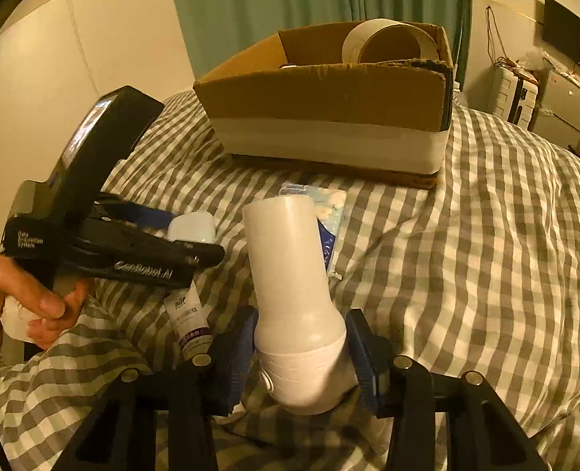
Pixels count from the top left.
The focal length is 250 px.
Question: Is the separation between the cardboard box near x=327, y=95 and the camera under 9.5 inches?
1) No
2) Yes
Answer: 2) Yes

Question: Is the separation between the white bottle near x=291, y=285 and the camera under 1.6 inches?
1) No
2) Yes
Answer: 1) No

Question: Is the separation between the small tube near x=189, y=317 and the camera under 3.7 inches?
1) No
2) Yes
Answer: 1) No

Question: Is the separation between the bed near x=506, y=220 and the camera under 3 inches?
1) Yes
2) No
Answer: 2) No

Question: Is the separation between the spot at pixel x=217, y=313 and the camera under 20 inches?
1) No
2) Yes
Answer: 2) Yes

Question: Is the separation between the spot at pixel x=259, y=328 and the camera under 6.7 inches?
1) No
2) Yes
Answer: 2) Yes

